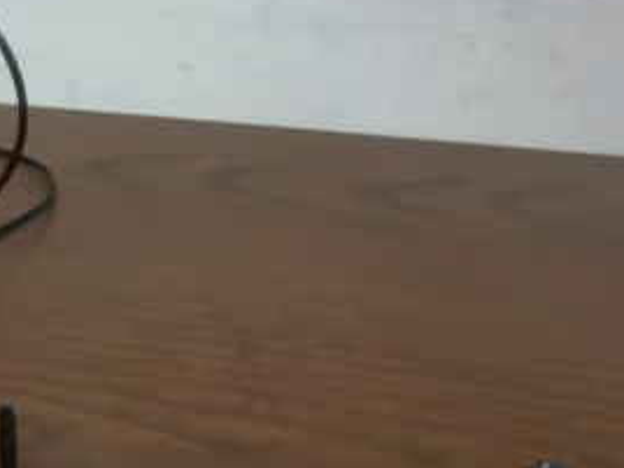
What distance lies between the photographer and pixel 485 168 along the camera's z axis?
0.621 m

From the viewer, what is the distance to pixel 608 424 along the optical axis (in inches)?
15.36

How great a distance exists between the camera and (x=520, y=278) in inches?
19.38

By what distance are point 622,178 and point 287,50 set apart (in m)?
0.281

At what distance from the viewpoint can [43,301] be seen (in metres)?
0.377

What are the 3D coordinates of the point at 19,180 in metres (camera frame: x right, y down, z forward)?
(-0.193, -0.036, 0.478)

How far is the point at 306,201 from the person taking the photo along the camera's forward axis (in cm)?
52.4

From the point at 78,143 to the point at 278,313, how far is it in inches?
8.95

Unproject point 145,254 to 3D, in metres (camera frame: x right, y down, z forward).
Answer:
(-0.097, 0.012, 0.432)

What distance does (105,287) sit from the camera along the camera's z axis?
15.68 inches

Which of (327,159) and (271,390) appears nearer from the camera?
(271,390)

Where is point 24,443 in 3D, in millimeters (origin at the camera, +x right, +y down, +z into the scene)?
(-118, 87, 296)

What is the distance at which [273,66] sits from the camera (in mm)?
599

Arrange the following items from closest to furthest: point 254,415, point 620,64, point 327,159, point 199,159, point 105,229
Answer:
point 254,415 < point 105,229 < point 199,159 < point 327,159 < point 620,64

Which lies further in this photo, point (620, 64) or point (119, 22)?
point (620, 64)

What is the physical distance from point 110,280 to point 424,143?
327 mm

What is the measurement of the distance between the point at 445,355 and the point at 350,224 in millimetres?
129

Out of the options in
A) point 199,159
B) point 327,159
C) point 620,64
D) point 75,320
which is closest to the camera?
point 75,320

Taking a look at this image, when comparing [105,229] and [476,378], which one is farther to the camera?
[105,229]

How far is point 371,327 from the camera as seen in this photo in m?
0.418

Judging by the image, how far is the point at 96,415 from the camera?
320mm

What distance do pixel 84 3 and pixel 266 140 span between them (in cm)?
17.4

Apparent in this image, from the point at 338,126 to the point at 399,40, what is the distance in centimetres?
8.0
